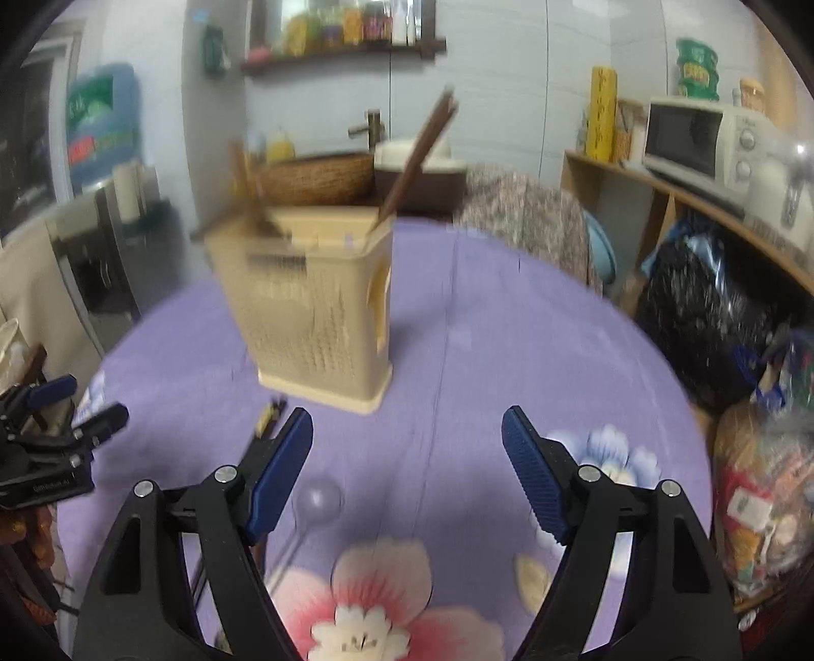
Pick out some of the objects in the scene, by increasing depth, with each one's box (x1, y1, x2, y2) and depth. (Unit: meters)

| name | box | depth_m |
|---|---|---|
| brown wooden chopstick | [377, 88, 458, 223] | 0.181 |
| spoon | [266, 476, 343, 595] | 0.197 |
| beige plastic utensil holder | [205, 207, 392, 414] | 0.209 |
| yellow cylindrical container | [586, 66, 617, 162] | 0.724 |
| brown woven basket | [252, 152, 373, 205] | 0.741 |
| yellow cylindrical container | [267, 134, 296, 163] | 0.971 |

